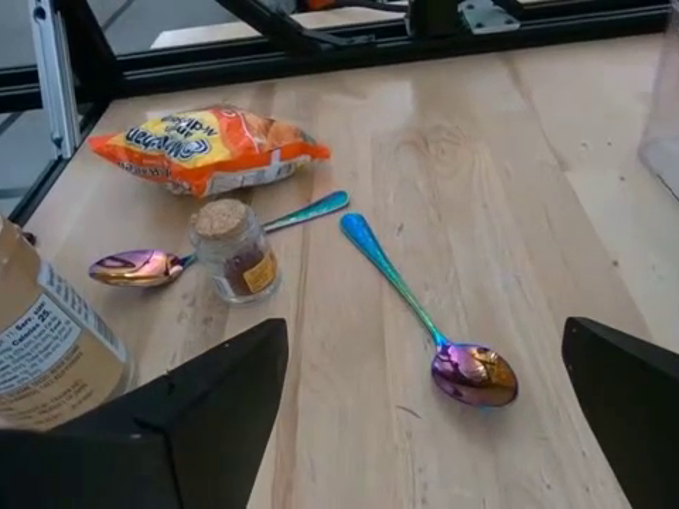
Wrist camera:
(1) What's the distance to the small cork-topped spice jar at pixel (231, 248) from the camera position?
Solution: ~25.5 cm.
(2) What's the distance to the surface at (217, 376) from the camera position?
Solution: ~7.5 cm.
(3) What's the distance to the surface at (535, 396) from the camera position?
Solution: ~21.4 cm.
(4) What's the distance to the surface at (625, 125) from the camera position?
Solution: ~34.9 cm.
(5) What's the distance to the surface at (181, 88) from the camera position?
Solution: ~50.3 cm.
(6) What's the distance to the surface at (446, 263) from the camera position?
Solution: ~28.0 cm.
